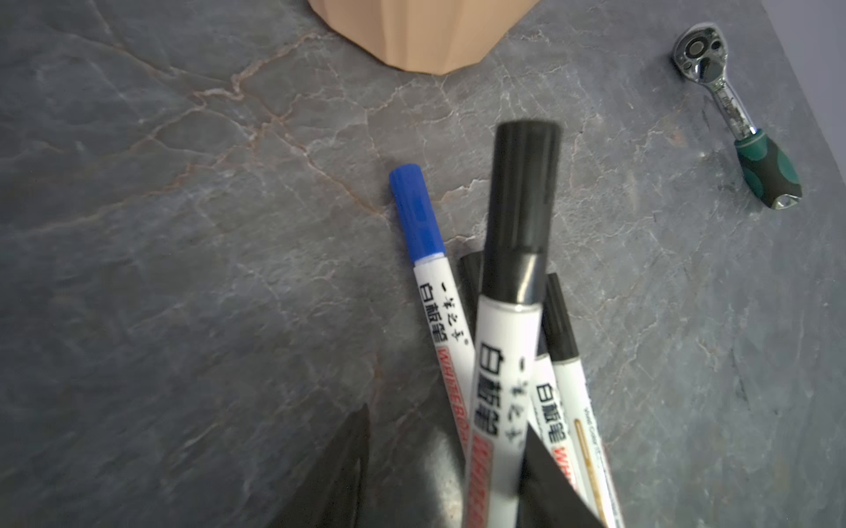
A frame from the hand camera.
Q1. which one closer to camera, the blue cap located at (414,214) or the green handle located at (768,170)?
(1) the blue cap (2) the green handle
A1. 1

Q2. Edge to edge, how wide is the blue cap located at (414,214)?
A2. 0.5 inches

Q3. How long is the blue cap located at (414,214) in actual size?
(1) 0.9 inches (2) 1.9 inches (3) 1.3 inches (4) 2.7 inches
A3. 3

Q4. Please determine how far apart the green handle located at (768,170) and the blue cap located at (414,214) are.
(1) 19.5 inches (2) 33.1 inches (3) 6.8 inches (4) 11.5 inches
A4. 4

